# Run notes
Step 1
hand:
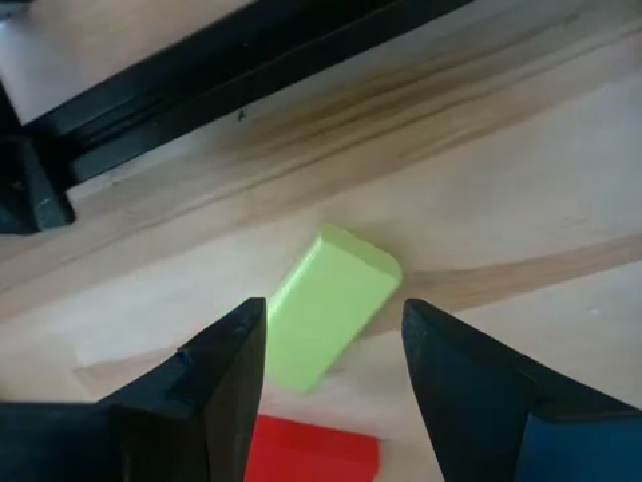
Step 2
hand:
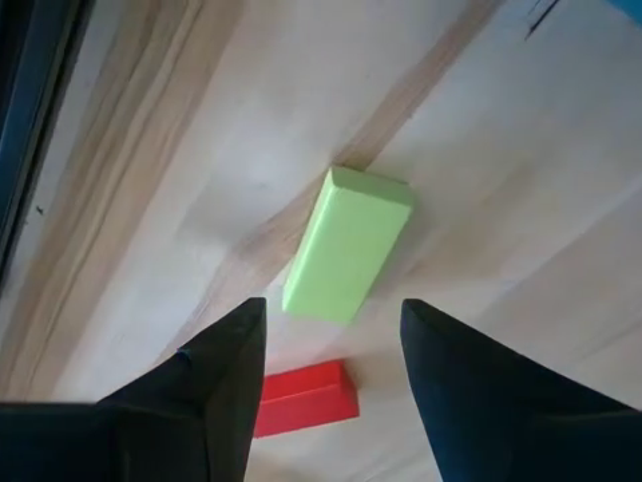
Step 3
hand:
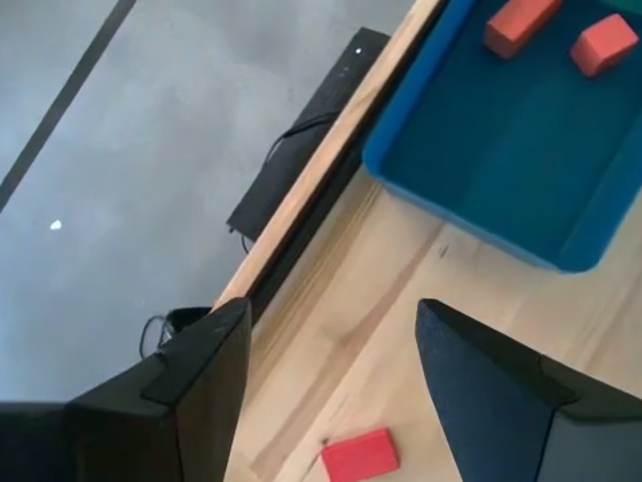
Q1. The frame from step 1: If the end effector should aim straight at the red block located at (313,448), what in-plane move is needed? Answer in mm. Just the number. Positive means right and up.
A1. [-6, -85]

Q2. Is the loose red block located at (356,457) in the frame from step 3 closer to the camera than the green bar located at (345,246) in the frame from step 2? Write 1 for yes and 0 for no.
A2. 0

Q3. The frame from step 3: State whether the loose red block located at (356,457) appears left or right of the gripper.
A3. right

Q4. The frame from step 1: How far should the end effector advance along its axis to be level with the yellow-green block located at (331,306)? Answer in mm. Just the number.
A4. 27

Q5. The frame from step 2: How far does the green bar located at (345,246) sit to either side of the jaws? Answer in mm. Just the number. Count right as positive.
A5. 5

